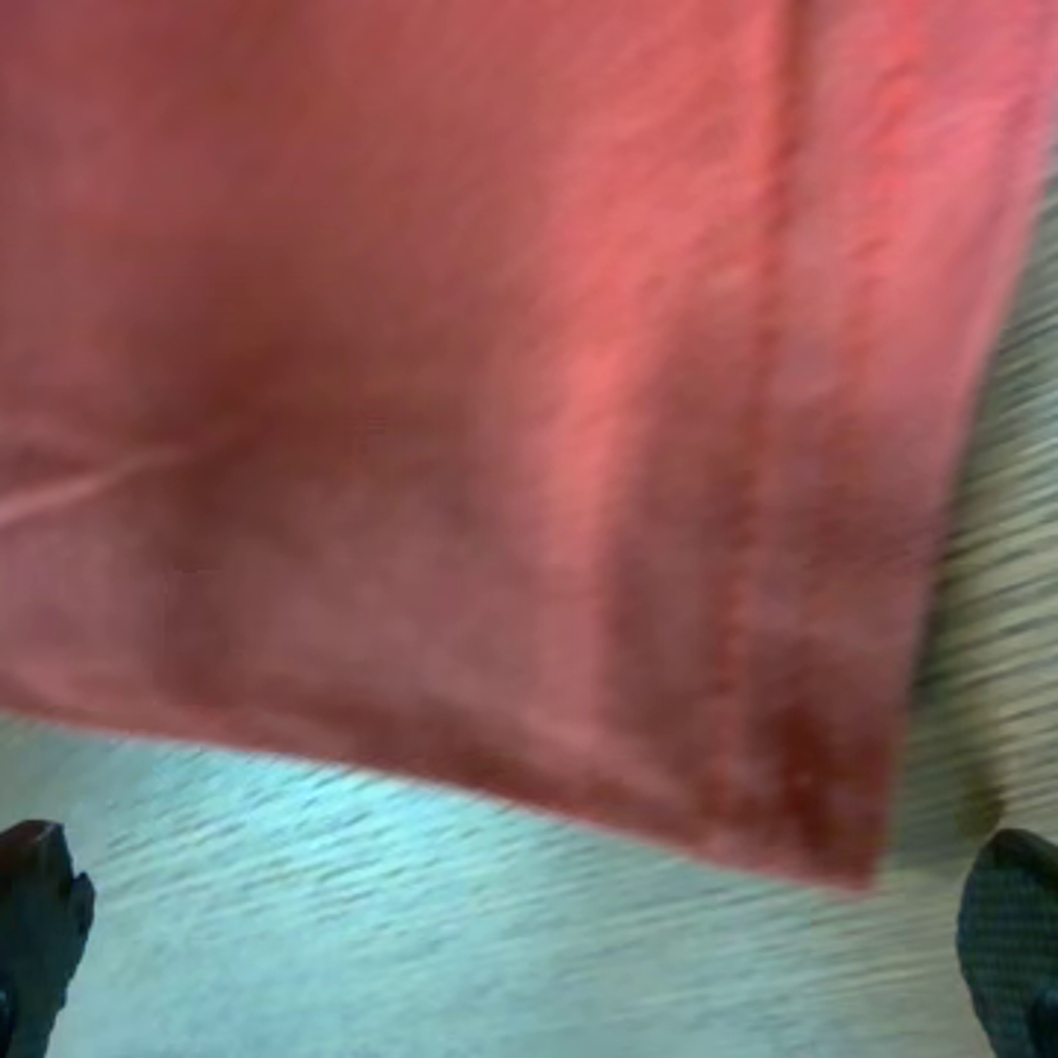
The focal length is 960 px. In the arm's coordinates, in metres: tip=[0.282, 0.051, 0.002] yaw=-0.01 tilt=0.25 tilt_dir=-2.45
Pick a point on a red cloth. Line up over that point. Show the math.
Red cloth: at (289, 377)
Going straight down, the gripper lands at: (540, 785)
Error right in the image: about -0.023 m
Error up in the image: about 0.046 m
Image right, in the arm's axes = (cos(yaw), sin(yaw)) = (cos(-0.01), sin(-0.01)) = (1.000, -0.010)
Image up, in the arm's axes = (-sin(yaw), cos(yaw)) = (0.010, 1.000)
Move = error right * image right + error up * image up = -0.023 * (1.000, -0.010) + 0.046 * (0.010, 1.000) = (-0.023, 0.046) m
Target = tip + move = (0.282, 0.051) + (-0.023, 0.046) = (0.259, 0.097) m
Length of the move = sqrt((-0.023)^2 + 0.046^2) = 0.051 m
Lined up before moving (within 0.02 m)? 0.051 >= 0.02, so no
